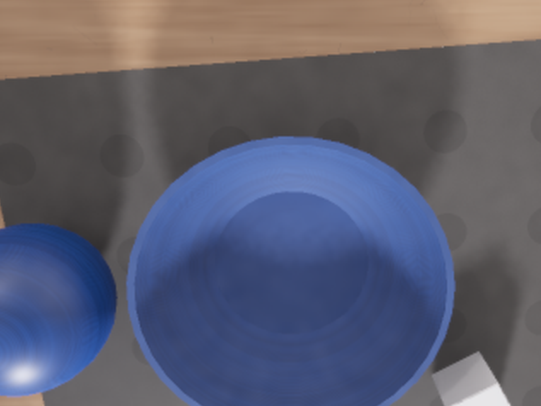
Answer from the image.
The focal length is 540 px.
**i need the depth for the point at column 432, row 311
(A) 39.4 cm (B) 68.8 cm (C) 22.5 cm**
(C)

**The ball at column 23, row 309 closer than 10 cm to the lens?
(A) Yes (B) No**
(B)

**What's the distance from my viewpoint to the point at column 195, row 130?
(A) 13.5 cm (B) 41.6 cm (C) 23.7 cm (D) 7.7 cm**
(C)

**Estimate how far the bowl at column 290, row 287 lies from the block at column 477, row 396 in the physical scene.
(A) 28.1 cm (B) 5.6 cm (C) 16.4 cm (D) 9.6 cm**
(D)

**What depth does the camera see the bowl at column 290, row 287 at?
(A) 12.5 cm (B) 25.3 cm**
(B)

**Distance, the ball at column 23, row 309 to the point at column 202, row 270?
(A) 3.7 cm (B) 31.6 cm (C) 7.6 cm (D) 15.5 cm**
(C)

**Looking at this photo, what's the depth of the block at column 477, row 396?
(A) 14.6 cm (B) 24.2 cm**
(B)

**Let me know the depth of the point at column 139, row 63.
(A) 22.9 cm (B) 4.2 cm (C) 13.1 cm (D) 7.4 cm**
(A)

